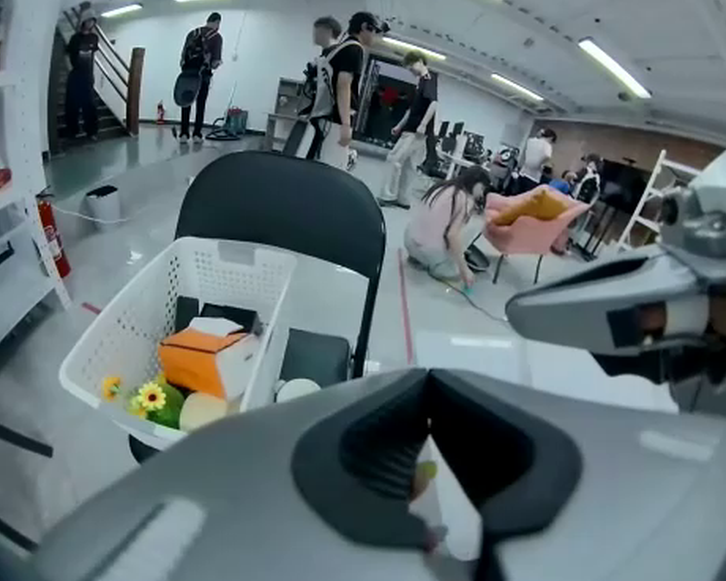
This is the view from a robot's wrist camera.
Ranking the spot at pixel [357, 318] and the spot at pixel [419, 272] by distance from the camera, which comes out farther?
spot at pixel [419, 272]
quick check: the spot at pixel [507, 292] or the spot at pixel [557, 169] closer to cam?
spot at pixel [507, 292]
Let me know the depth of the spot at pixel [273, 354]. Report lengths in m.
0.40
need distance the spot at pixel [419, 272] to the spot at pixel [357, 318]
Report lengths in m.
0.64
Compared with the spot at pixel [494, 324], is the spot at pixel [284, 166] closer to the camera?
yes
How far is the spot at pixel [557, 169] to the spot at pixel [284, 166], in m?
5.88
